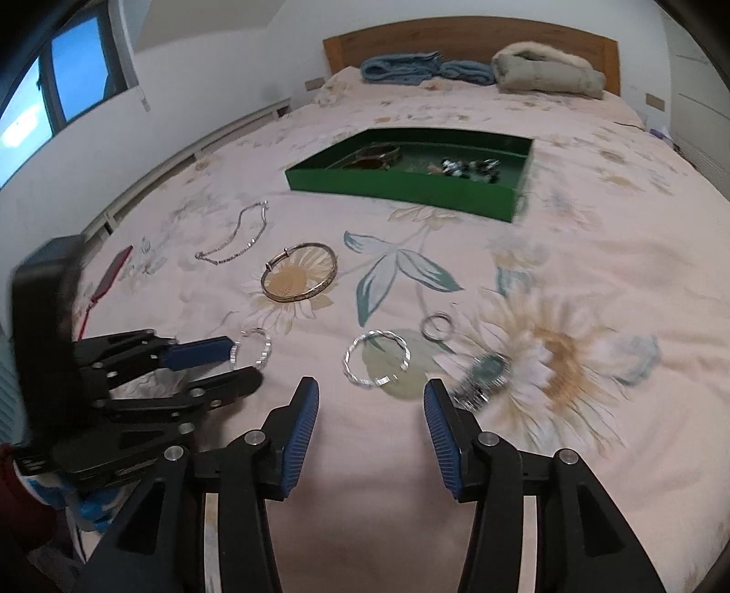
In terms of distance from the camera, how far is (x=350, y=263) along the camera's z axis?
225 mm

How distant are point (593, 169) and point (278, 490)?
478 mm

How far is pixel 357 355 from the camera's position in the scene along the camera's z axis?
16.9 centimetres

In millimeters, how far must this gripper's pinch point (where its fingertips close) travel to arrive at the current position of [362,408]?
23

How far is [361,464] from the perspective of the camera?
0.125 metres

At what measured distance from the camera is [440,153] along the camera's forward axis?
370 millimetres

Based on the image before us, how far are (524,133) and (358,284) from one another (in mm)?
489

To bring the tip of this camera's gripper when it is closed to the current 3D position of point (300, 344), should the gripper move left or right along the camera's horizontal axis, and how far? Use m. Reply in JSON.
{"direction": "left", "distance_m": 0.048}

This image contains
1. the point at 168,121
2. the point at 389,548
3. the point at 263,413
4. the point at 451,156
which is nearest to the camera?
the point at 389,548

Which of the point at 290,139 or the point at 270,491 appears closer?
the point at 270,491

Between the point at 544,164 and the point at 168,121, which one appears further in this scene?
the point at 168,121

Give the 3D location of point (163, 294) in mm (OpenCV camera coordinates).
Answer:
(-259, -21, 280)

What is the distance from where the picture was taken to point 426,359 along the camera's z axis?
0.158 m

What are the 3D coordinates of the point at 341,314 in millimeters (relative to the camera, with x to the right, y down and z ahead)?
(-20, 2, 193)

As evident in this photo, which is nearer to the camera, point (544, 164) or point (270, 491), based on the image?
point (270, 491)

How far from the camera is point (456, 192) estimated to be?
237 millimetres

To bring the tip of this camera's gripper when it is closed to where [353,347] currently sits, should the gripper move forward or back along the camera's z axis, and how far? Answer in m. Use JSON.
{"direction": "forward", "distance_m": 0.044}

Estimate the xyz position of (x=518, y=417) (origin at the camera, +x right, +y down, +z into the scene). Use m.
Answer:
(0.074, 0.054, 0.121)

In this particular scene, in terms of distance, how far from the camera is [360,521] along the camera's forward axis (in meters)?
0.105

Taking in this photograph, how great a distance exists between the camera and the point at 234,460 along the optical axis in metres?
0.063

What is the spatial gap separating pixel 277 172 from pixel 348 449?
0.499 m

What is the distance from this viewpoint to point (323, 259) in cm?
23.7

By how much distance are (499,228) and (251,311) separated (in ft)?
0.723

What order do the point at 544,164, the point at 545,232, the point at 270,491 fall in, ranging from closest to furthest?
the point at 270,491
the point at 545,232
the point at 544,164

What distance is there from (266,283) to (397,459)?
7.07 inches

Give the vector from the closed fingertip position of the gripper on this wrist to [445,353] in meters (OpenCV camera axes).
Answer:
(0.042, -0.012, 0.027)

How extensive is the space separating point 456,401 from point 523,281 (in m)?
0.100
